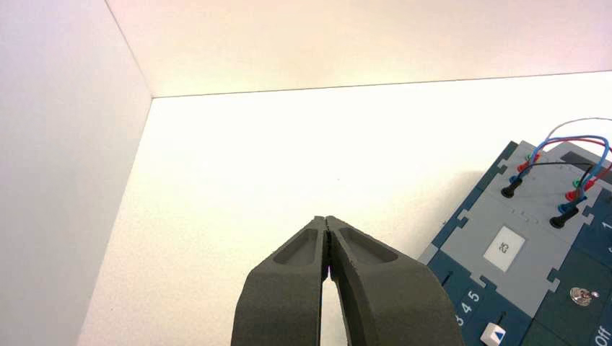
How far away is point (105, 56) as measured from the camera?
18.34 inches

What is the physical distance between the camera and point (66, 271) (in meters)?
0.366

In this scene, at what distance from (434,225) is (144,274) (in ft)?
1.310

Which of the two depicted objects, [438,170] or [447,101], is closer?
[438,170]

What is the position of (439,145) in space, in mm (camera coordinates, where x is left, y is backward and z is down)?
(-224, -518, -49)

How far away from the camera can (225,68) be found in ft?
1.867

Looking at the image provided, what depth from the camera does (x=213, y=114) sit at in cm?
57.4

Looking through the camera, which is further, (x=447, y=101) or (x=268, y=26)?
(x=447, y=101)

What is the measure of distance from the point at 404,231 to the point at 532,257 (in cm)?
15.0

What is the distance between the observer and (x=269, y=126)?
0.553 meters

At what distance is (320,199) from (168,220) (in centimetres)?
22.3

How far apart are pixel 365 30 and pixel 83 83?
16.92 inches

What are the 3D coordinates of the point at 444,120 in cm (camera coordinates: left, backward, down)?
(-24.6, -55.0, -9.8)

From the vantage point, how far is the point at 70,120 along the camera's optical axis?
39.0 centimetres

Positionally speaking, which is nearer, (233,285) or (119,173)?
(233,285)

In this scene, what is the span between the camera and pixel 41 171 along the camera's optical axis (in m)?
0.343

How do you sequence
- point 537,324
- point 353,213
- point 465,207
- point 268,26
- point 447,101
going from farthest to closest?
point 447,101, point 268,26, point 353,213, point 465,207, point 537,324

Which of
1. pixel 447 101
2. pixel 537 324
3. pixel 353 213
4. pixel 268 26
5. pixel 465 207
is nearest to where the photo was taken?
pixel 537 324

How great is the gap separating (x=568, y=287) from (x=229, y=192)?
422 mm

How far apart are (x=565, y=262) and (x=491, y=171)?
0.122 metres

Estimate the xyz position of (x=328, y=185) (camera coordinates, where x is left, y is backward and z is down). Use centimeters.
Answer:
(-3.5, -48.0, 1.5)

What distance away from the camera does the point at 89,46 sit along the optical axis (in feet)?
1.417

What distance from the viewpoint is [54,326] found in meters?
0.345
